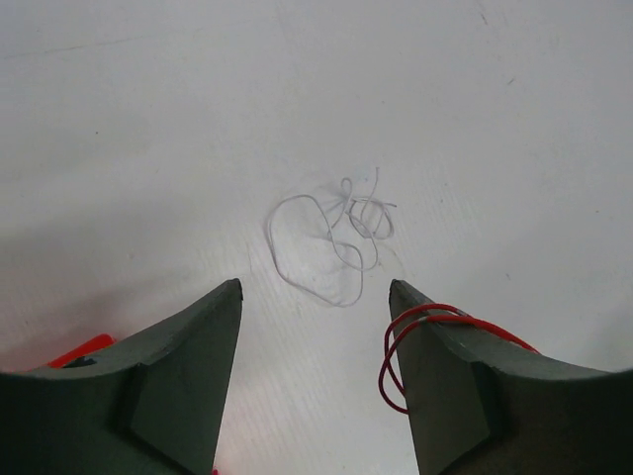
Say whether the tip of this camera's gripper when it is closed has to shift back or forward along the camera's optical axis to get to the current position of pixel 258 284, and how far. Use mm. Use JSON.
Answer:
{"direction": "forward", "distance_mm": 132}

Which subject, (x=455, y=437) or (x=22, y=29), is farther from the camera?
(x=22, y=29)

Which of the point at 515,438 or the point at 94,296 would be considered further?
the point at 94,296

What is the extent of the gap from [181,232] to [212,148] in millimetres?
64

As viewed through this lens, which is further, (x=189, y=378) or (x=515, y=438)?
(x=189, y=378)

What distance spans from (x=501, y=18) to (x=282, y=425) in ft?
1.450

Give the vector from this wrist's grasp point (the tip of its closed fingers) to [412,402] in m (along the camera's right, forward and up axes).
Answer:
(0.031, -0.031, -0.032)

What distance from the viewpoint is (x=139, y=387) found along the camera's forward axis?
0.221 ft

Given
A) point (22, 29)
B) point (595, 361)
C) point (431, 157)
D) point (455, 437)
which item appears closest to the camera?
point (455, 437)

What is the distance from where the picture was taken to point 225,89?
285 mm

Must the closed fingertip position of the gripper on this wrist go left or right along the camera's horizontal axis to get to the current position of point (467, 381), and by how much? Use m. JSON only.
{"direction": "right", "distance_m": 0.030}

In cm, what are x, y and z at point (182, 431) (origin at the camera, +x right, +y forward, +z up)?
(-3.1, 8.8, -4.3)

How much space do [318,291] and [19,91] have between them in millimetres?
235

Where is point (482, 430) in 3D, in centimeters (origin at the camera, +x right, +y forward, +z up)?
(2.9, 6.8, -3.3)

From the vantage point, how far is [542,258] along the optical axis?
1.278 ft

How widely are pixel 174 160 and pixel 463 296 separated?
0.265 m

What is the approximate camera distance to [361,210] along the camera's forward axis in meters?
0.318

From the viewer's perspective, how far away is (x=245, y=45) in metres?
0.294

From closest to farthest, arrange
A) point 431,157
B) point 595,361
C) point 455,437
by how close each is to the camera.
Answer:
point 455,437
point 431,157
point 595,361

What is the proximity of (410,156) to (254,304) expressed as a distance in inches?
7.29

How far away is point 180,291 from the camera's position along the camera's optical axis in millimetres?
262

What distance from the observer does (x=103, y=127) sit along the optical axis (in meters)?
0.253

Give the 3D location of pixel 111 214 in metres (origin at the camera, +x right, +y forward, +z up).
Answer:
(-0.135, 0.251, 0.019)

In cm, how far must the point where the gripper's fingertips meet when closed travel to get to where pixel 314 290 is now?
14.9

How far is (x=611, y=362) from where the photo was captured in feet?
1.361

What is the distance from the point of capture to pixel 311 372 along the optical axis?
0.952 feet

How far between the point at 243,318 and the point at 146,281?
0.069 meters
